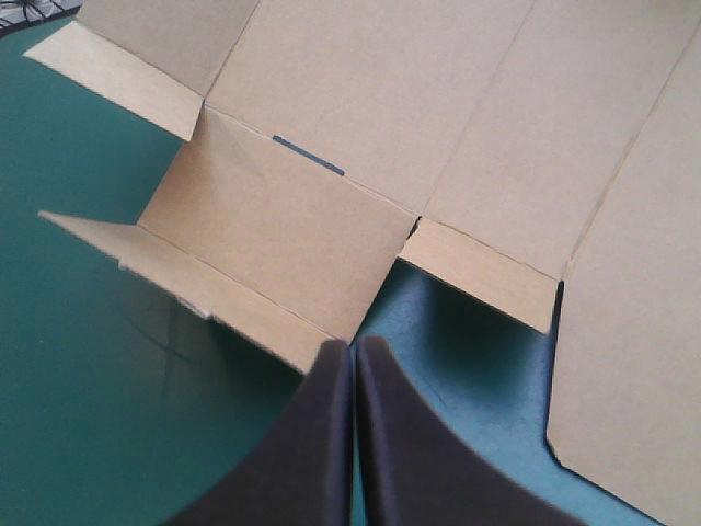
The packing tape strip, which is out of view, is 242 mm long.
> What depth does the camera see the dark slit located at <308, 155> at? Answer in a sentence.
From the viewpoint of this photo, the dark slit located at <308, 155> is 38.7 centimeters away.
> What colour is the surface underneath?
The surface underneath is dark green, looking bluer in places.
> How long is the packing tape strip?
The packing tape strip is 242 mm long.
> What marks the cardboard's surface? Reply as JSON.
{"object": "cardboard", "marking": "straight fold creases"}
> Which lies at the greater depth: the spot at pixel <656, 341> or the spot at pixel <389, 443>? Answer in a sentence.
Of the spot at pixel <656, 341> and the spot at pixel <389, 443>, the camera is farther from the spot at pixel <656, 341>.
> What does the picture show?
An unfolded cardboard box lies on a flat surface, with dark gripper fingers reaching in from the bottom edge.
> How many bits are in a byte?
Eight bits
> What's the range from the camera to the spot at pixel <512, 368>? Answer in a sentence.
The spot at pixel <512, 368> has a depth from the camera of 34.9 centimeters.
